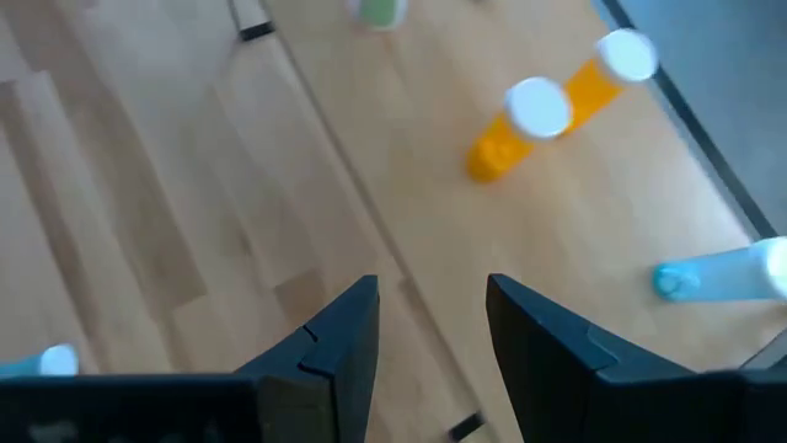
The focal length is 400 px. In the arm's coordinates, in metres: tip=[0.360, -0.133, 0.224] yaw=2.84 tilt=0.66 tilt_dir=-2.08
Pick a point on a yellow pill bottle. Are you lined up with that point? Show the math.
Yellow pill bottle: pixel (534, 118)
Spot straight below the gripper: (369, 322)
Gap right in the image ≈ 0.046 m
Gap up in the image ≈ 0.070 m
Image right, in the arm's axes = (cos(yaw), sin(yaw)) = (cos(2.84), sin(2.84)) = (-0.955, 0.297)
Image up, in the arm's axes = (-sin(yaw), cos(yaw)) = (-0.297, -0.955)
Move = gap right · image right + gap up · image up = 0.046 · (-0.955, 0.297) + 0.070 · (-0.297, -0.955) = (-0.065, -0.053) m
Target = tip + move = (0.360, -0.133) + (-0.065, -0.053) = (0.295, -0.186) m
Length of the move = √((-0.065)² + (-0.053)²) = 0.084 m
Lined up (within 0.02 m)? 0.084 ≥ 0.02, so no
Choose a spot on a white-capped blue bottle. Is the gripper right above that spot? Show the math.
White-capped blue bottle: pixel (742, 275)
Spot straight below the gripper: (369, 322)
Gap right in the image ≈ 0.147 m
Gap up in the image ≈ 0.013 m
Image right, in the arm's axes = (cos(yaw), sin(yaw)) = (cos(2.84), sin(2.84)) = (-0.955, 0.297)
Image up, in the arm's axes = (-sin(yaw), cos(yaw)) = (-0.297, -0.955)
Move = gap right · image right + gap up · image up = 0.147 · (-0.955, 0.297) + 0.013 · (-0.297, -0.955) = (-0.144, 0.031) m
Target = tip + move = (0.360, -0.133) + (-0.144, 0.031) = (0.216, -0.102) m
Length of the move = √((-0.144)² + 0.031²) = 0.147 m
Lined up (within 0.02 m)? 0.147 ≥ 0.02, so no
